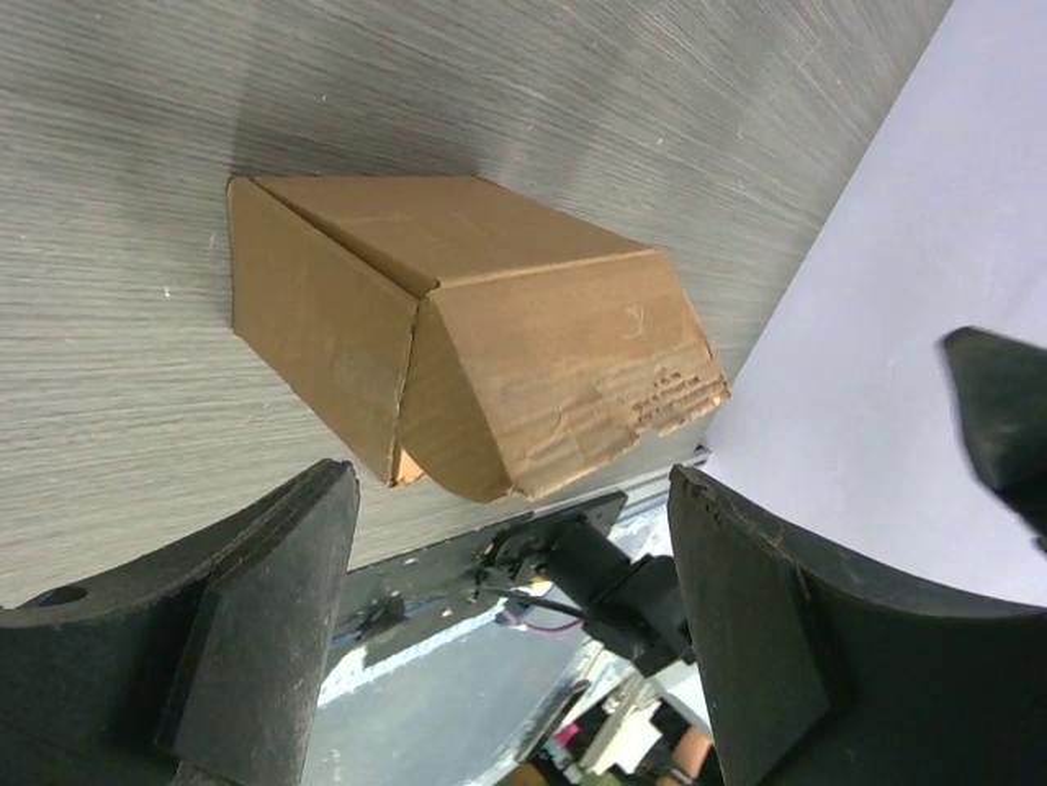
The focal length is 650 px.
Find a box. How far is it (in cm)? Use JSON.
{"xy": [488, 344], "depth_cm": 16.4}
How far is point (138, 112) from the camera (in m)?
0.183
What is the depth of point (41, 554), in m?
0.235
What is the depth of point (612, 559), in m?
0.547
